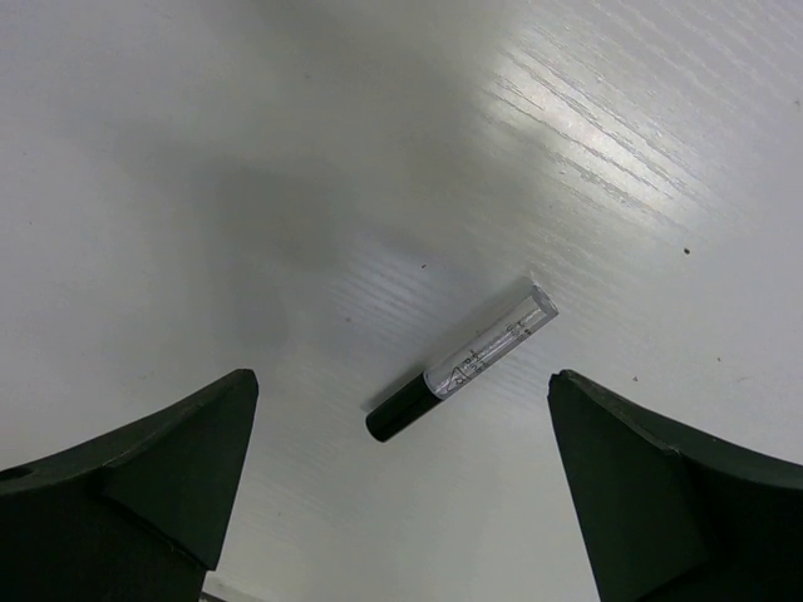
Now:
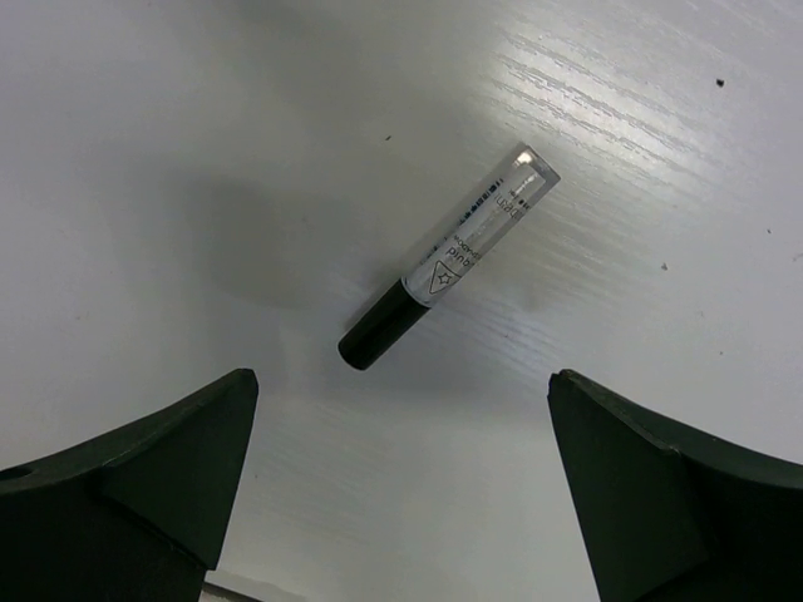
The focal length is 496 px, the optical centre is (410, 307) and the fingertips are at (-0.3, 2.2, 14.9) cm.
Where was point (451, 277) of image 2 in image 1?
[464, 379]
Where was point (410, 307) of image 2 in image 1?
[428, 396]
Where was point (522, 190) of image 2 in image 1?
[527, 320]
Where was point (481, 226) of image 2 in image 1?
[492, 344]
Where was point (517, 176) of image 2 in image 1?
[523, 309]
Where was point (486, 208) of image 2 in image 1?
[496, 330]
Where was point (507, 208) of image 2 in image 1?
[513, 333]
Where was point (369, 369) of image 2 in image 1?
[389, 441]
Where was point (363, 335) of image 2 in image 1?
[387, 416]
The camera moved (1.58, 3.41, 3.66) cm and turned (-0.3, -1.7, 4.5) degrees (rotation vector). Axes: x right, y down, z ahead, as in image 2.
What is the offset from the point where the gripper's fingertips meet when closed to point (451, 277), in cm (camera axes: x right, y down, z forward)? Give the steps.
Same point in image 1: (464, 379)
Lens distortion: small
Corrected for the turn = (464, 379) rotated by (0.3, 1.7, -4.5) degrees = (484, 372)
Parallax in y = 372 - 277 = 95 px
Pixels from centre = 372 - 307 = 65 px
Depth = (focal length × move down - pixels from centre × move ahead) / parallax = (496 × 3.41 - 65 × 3.66) / 95 = (1691.36 - 237.9) / 95 = 1453.46 / 95 = 15.3 cm
Right of the camera = (x - centre x) × depth / focal length = (451 - 410) × 15.3 / 496 = 1.3 cm
Down from the camera = (y - centre y) × depth / focal length = (277 - 307) × 15.3 / 496 = -0.9 cm
From the fingertips = (right, down, depth) - fingertips = (1.3, -0.9, 15.3) - (-0.3, 2.2, 14.9) = (1.6, -3.1, 0.4) cm
Between the fingers? no
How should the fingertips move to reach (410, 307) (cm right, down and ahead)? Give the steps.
Same point in image 1: (428, 396)
Lens distortion: small
Corrected for the turn = (428, 396) rotated by (0.3, 1.7, -4.5) degrees = (450, 391)
Parallax in y = 391 - 307 = 84 px
Pixels from centre = 391 - 307 = 84 px
Depth = (focal length × move down - pixels from centre × move ahead) / parallax = (496 × 3.41 - 84 × 3.66) / 84 = (1691.36 - 307.44) / 84 = 1383.92 / 84 = 16.5 cm
Right of the camera = (x - centre x) × depth / focal length = (410 - 410) × 16.5 / 496 = 0.0 cm
Down from the camera = (y - centre y) × depth / focal length = (307 - 307) × 16.5 / 496 = 0.0 cm
From the fingertips = (right, down, depth) - fingertips = (0.0, 0.0, 16.5) - (-0.3, 2.2, 14.9) = (0.3, -2.2, 1.6) cm
Between the fingers? no
